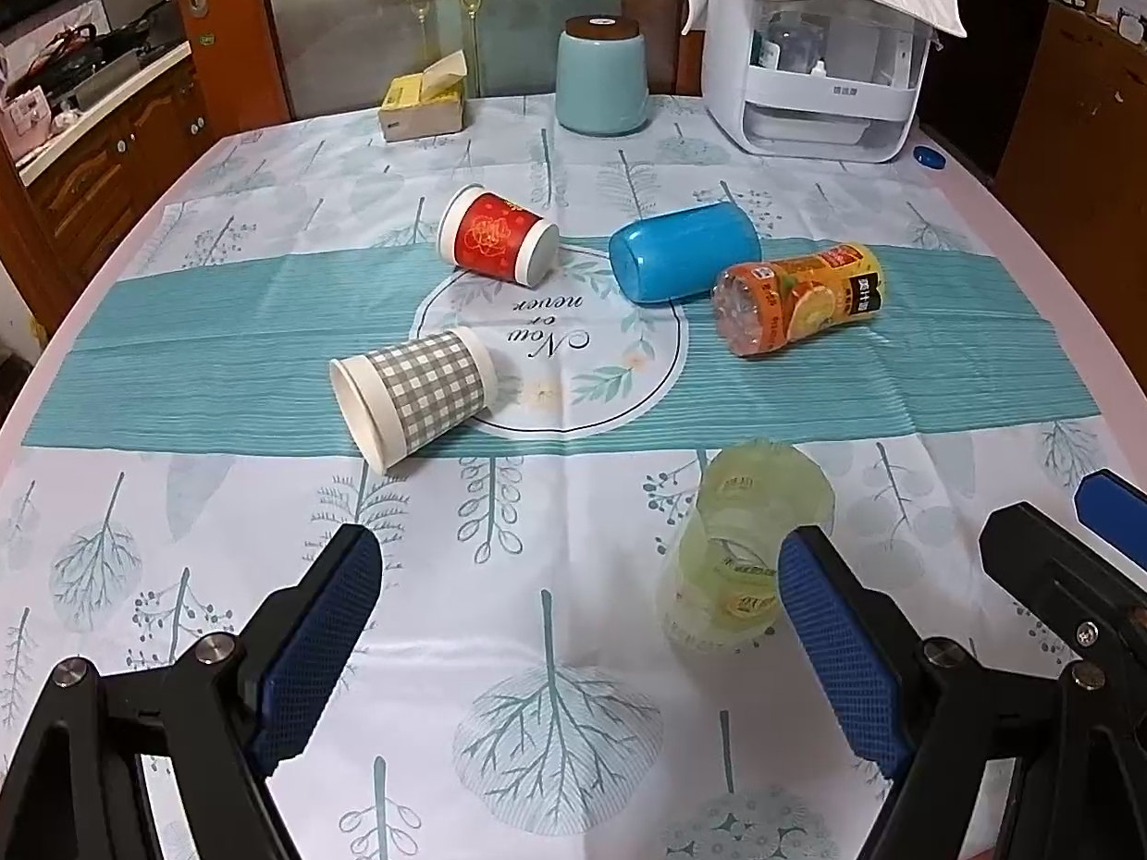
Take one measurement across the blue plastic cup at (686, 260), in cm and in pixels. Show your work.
Actual size ~ 6.4 cm
Edge pixels: (676, 213), (694, 296)
Size in pixels = sqrt((694 - 676)**2 + (296 - 213)**2) = 85 px
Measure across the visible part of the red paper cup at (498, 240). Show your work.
Actual size ~ 5.8 cm
Edge pixels: (482, 273), (517, 205)
Size in pixels = sqrt((517 - 482)**2 + (273 - 205)**2) = 76 px
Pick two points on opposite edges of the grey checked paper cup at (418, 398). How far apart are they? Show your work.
Actual size ~ 5.8 cm
Edge pixels: (404, 343), (430, 441)
Size in pixels = sqrt((430 - 404)**2 + (441 - 343)**2) = 101 px
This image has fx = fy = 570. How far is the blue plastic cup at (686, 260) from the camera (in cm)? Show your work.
Distance from the camera = focal length * actual size / size in pixels = 570 * 6.4 / 85 = 42.9 cm
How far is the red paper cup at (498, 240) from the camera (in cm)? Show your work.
Distance from the camera = focal length * actual size / size in pixels = 570 * 5.8 / 76 = 43.5 cm
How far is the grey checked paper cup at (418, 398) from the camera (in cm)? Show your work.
Distance from the camera = focal length * actual size / size in pixels = 570 * 5.8 / 101 = 32.7 cm
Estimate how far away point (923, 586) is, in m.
0.273
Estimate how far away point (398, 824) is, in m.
0.199
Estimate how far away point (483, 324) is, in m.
0.418
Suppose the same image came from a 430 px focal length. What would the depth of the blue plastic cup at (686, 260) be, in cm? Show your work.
Distance from the camera = focal length * actual size / size in pixels = 430 * 6.4 / 85 = 32.4 cm
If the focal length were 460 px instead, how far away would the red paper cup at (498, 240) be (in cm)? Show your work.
Distance from the camera = focal length * actual size / size in pixels = 460 * 5.8 / 76 = 35.1 cm
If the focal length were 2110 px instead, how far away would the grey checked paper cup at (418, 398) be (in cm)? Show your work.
Distance from the camera = focal length * actual size / size in pixels = 2110 * 5.8 / 101 = 121.2 cm
